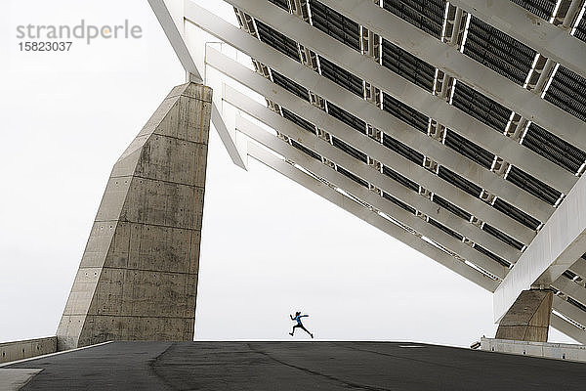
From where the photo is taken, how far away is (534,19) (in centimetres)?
1513

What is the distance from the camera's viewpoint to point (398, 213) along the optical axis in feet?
119

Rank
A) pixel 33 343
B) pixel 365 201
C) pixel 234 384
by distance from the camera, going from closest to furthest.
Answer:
1. pixel 234 384
2. pixel 33 343
3. pixel 365 201

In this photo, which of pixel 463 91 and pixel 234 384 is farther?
pixel 463 91

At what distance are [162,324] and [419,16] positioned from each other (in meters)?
10.8

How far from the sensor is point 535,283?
2686 centimetres

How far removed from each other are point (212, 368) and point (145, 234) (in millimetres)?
13092

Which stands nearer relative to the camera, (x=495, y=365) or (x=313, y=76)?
(x=495, y=365)

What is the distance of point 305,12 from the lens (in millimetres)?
20859

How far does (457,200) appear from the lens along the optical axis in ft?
93.5

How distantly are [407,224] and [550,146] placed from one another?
1490cm

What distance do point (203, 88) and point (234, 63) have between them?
2.41 meters

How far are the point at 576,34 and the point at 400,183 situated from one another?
17.8 metres

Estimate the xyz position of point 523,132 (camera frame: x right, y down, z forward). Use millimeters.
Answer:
(6248, -1711, 21609)

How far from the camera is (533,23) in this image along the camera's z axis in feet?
49.6

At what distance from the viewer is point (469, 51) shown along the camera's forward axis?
19.0 meters

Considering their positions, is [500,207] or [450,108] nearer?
[450,108]

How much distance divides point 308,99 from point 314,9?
7.83 meters

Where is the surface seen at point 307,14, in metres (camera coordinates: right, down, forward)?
(0.37, -4.75, 20.88)

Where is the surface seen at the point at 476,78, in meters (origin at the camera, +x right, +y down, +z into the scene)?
(4.17, -2.66, 18.11)

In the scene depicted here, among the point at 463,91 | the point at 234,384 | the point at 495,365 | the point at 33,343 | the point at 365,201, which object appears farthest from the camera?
the point at 365,201

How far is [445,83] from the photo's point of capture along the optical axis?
69.4 feet

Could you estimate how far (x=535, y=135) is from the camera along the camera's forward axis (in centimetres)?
2144
